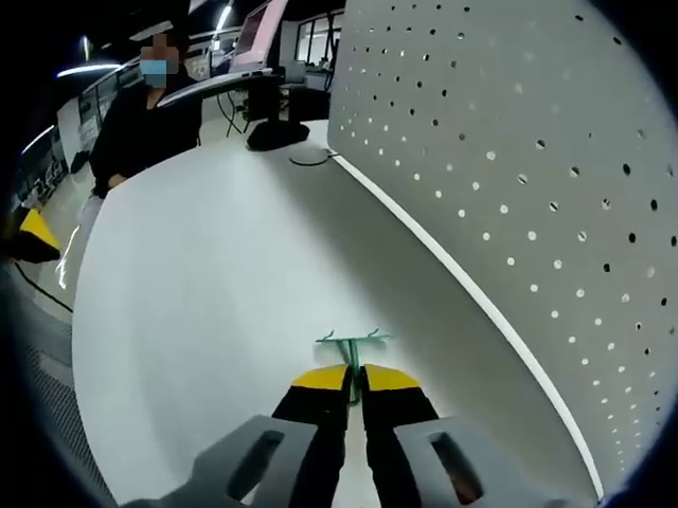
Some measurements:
1. Looking at this photo, what's the depth of the surface at (266, 169) in centimetres?
25.1 cm.
2. Please estimate how far the surface at (197, 318) lies from the surface at (215, 161). [centimetres]
25.0 cm.
3. distance from the surface at (266, 169) to the surface at (528, 271) in centimetres?
28.9 cm.
